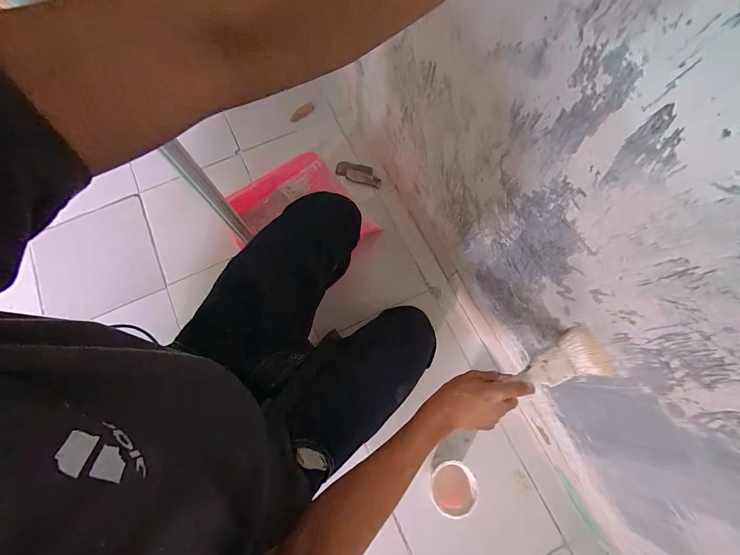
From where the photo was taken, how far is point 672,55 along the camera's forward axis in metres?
0.220

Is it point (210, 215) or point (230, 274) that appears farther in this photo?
point (210, 215)

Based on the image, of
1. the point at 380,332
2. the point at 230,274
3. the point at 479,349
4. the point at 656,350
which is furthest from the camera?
the point at 479,349

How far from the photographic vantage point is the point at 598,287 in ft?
1.197

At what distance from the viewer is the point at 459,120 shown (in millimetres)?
456

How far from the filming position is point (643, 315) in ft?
1.077

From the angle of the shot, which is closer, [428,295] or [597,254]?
[597,254]

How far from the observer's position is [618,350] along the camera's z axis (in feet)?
1.250

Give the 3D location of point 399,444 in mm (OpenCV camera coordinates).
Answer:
(40, 225, 425)

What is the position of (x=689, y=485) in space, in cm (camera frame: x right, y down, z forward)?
(36.8, 24.0, 36.4)

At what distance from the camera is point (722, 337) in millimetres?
267

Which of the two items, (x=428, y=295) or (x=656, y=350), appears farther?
(x=428, y=295)

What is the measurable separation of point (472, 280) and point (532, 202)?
0.286 m

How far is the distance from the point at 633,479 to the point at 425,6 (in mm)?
631

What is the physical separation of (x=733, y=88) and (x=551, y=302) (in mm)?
302

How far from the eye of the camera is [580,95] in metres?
0.290

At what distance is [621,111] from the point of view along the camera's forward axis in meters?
0.265

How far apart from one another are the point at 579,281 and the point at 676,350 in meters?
0.112

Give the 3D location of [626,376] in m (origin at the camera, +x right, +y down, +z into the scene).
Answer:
(0.313, 0.122, 0.386)

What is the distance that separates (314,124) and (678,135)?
91.2 cm

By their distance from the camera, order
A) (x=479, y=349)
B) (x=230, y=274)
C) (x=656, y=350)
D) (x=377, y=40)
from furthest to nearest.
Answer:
(x=479, y=349) > (x=230, y=274) > (x=656, y=350) > (x=377, y=40)

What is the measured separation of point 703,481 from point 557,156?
0.390 meters

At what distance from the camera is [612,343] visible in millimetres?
384
